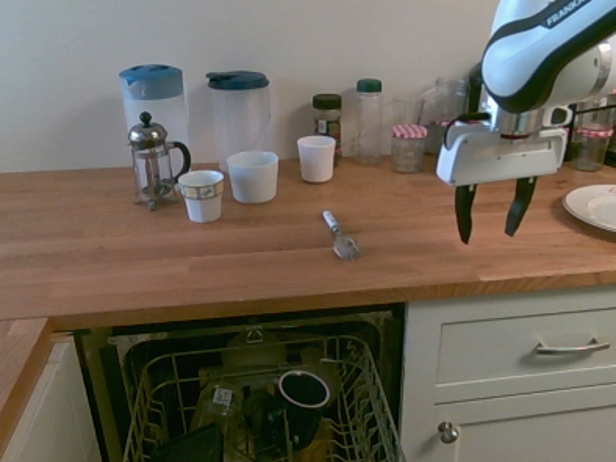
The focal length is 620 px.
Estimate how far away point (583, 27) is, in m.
0.62
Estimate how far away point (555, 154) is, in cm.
89.8
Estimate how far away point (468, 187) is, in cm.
86.7
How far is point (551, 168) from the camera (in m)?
0.91
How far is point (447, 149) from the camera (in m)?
0.84
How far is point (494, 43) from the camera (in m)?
0.70
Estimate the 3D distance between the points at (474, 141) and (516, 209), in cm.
15.9
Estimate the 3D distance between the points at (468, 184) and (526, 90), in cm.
20.3
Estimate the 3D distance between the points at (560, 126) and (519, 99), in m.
0.20
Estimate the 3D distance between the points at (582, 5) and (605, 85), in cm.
14.6
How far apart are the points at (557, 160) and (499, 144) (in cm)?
11.1
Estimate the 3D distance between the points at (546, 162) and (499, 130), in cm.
11.4
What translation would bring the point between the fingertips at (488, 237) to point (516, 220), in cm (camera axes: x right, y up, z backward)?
4.2, 2.6, 0.2
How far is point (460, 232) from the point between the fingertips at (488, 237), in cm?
5.1
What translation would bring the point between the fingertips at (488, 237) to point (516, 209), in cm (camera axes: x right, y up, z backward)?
4.1, 4.2, 0.6
